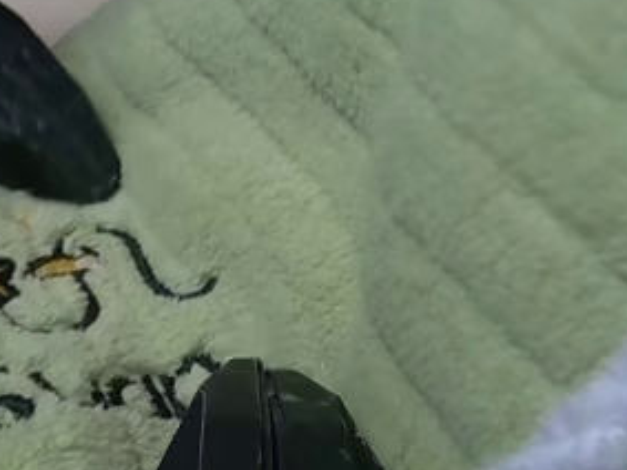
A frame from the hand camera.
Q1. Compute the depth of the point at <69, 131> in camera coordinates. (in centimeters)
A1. approximately 16.8 cm

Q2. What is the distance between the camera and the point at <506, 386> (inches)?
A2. approximately 4.6 in

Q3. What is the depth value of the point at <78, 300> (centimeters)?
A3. approximately 14.0 cm

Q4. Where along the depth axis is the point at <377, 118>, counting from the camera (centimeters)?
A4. approximately 15.8 cm

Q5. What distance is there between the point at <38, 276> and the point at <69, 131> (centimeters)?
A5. approximately 3.7 cm

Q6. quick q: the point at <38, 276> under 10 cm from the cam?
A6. no

